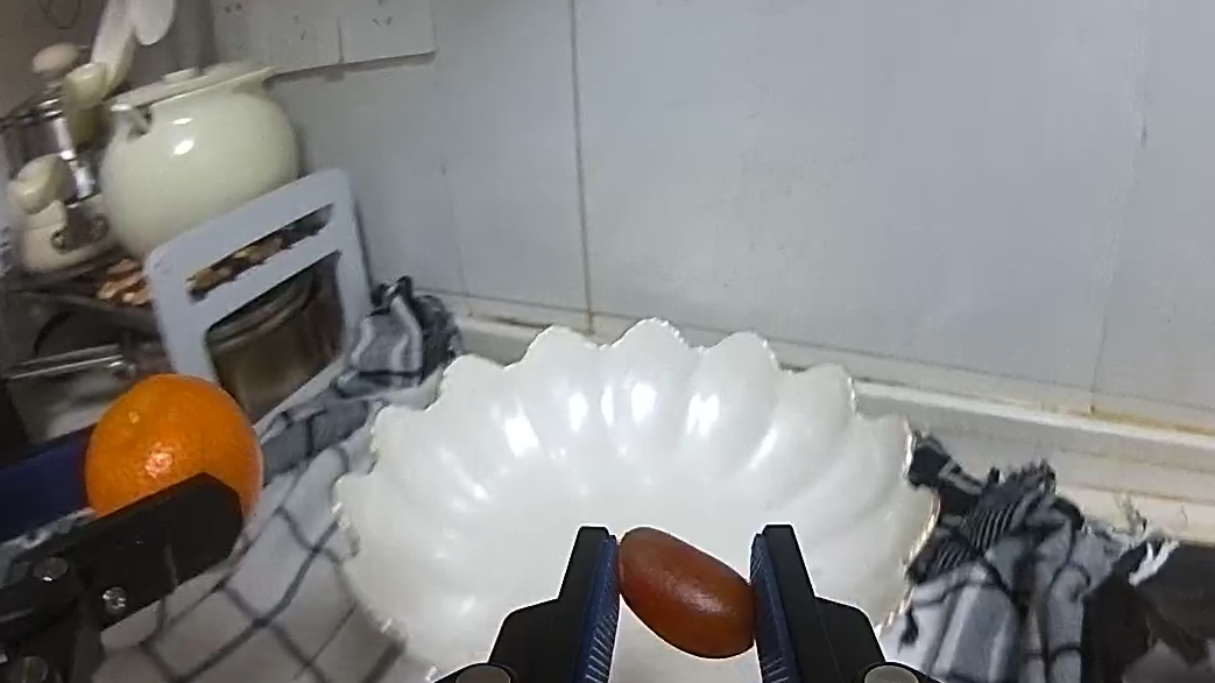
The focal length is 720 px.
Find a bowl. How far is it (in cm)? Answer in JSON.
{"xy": [558, 450], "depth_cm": 42.3}
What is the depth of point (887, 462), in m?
0.355
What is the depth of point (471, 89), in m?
0.444
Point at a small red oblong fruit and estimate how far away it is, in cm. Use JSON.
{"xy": [689, 592], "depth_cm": 11.7}
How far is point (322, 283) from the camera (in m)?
0.491
